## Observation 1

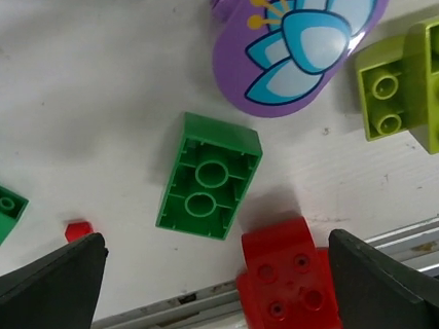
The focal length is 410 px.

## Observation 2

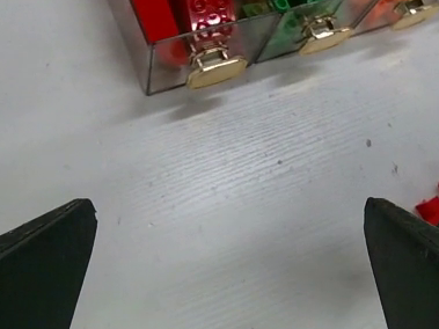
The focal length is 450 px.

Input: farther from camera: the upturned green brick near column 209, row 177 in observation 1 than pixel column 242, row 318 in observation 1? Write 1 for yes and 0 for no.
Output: 0
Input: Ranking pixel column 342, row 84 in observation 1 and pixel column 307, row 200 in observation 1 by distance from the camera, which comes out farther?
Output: Pixel column 307, row 200 in observation 1
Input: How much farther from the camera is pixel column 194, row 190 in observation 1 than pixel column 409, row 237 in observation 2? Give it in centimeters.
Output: 5.9 centimetres
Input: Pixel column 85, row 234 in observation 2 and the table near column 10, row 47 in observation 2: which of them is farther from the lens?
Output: The table near column 10, row 47 in observation 2
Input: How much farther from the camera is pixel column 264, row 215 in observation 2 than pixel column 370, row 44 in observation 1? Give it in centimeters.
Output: 13.7 centimetres
